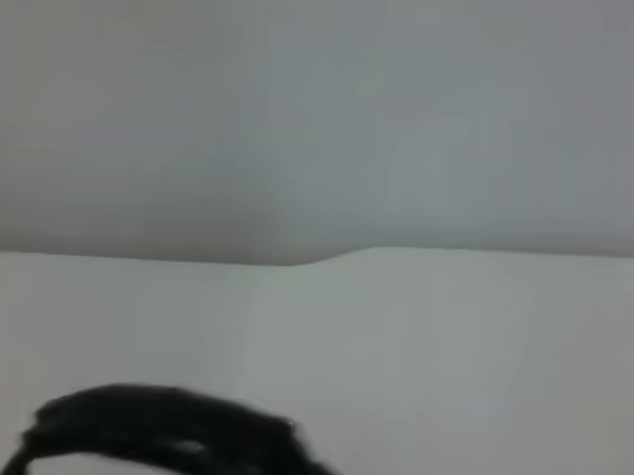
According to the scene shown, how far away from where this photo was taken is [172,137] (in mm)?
499

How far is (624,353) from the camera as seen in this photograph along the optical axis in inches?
17.31

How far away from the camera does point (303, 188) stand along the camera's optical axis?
1.675ft

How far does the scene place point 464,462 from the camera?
1.268 feet

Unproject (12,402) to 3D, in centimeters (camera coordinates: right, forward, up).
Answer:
(-14.6, 42.3, -7.9)

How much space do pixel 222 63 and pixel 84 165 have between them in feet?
0.356

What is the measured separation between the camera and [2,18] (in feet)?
1.534

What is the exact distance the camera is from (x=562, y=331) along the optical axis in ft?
1.495

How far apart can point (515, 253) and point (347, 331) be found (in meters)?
0.121

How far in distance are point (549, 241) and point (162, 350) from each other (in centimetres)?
22.9

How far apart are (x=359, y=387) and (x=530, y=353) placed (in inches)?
3.47

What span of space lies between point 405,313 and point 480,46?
0.463 feet

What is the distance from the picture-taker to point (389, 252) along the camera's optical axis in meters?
0.525

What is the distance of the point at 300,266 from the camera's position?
0.514 m

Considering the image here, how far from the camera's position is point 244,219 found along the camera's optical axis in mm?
527

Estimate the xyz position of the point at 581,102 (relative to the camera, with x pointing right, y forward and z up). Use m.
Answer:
(0.134, 0.461, 0.068)

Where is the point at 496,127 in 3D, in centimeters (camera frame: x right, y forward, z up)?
(9.4, 47.5, 5.8)

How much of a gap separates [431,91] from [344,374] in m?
0.153
